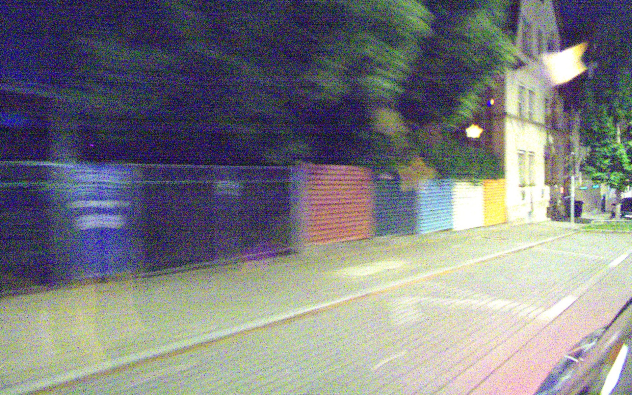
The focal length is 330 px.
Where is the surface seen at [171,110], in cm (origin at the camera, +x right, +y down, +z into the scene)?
(-265, -150, 616)

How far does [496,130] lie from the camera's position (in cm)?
1434

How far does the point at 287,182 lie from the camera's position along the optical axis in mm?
6943

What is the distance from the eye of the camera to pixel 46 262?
5.92m

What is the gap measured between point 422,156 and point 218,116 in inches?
249

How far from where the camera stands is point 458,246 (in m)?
8.71

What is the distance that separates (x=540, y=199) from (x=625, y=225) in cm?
336

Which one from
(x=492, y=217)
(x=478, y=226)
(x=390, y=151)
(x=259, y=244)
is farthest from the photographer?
(x=492, y=217)

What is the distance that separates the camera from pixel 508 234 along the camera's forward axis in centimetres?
1124

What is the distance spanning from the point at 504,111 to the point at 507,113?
0.14m

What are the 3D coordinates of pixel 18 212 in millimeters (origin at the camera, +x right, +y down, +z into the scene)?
(-6154, 371, 6864)

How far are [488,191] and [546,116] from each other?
7.91 metres

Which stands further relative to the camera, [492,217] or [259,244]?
[492,217]

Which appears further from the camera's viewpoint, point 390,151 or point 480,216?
point 480,216

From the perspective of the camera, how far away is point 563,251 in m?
8.61

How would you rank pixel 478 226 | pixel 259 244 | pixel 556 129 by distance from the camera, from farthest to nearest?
1. pixel 556 129
2. pixel 478 226
3. pixel 259 244

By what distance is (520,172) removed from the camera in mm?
14909

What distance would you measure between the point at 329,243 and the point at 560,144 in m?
18.6

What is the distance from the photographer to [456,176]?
1086 cm

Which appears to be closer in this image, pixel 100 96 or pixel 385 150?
pixel 100 96

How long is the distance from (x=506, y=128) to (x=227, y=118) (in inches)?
500

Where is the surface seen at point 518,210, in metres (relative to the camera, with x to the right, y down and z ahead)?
(9.30, 0.74, 14.66)

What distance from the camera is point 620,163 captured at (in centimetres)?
1467
